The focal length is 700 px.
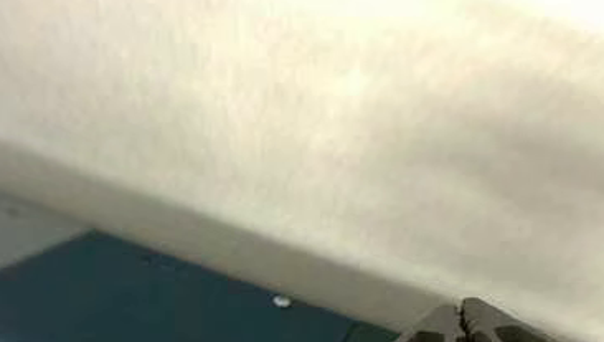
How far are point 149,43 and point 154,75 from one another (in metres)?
0.011

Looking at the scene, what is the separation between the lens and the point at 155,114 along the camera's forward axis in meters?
0.273

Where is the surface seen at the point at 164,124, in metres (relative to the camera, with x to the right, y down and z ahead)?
(-0.049, -0.017, 0.272)

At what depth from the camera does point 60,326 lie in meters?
0.207

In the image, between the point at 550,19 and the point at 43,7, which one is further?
the point at 43,7

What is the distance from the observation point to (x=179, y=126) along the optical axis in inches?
10.66

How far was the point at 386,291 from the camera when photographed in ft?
0.827

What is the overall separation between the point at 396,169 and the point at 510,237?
4.7cm

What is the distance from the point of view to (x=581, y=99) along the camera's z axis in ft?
0.746

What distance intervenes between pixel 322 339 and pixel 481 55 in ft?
0.360

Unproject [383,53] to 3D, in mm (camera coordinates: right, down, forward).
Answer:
(29, -41, 246)

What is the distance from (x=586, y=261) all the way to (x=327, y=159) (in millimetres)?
98

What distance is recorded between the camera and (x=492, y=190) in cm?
23.9

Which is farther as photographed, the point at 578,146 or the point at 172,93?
the point at 172,93

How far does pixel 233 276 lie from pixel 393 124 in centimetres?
8.4

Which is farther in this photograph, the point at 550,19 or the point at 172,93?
the point at 172,93

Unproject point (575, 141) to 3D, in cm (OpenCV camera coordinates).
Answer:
(9.4, -1.0, 22.9)

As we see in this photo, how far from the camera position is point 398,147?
24.7 centimetres

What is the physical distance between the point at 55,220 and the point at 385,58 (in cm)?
13.7

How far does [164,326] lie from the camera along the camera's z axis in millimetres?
219

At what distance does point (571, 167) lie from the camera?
9.07 inches
